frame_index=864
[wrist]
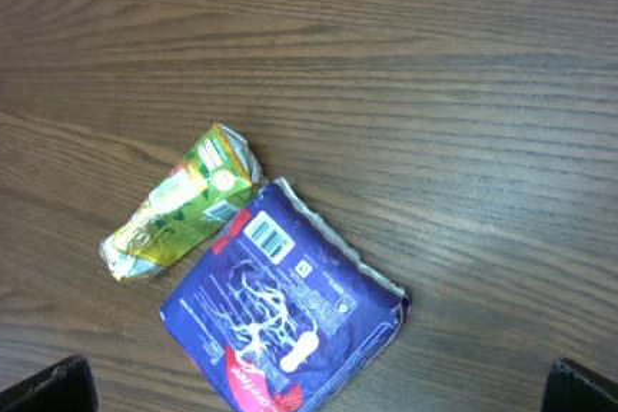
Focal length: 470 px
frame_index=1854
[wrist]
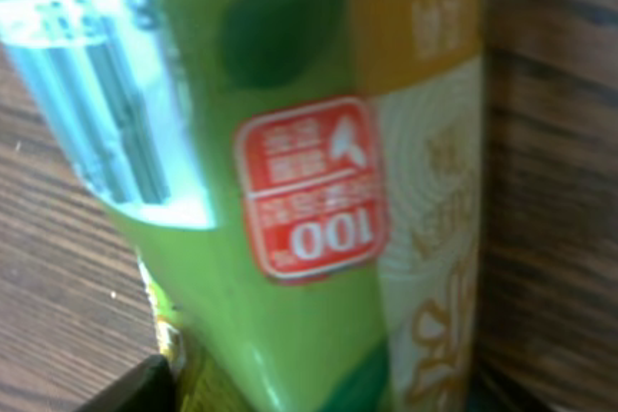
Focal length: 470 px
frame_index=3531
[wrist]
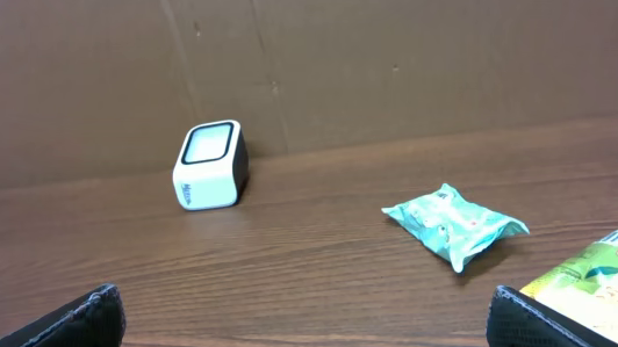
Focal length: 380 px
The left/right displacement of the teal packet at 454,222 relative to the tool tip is 14.3 centimeters right.
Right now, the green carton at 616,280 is 25.7 centimeters from the gripper tips.
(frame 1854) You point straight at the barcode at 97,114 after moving 2.6 centimeters left and 5.9 centimeters up.
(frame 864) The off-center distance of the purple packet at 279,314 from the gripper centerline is 2.4 centimeters left.
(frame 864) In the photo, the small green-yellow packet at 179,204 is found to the left of the gripper.
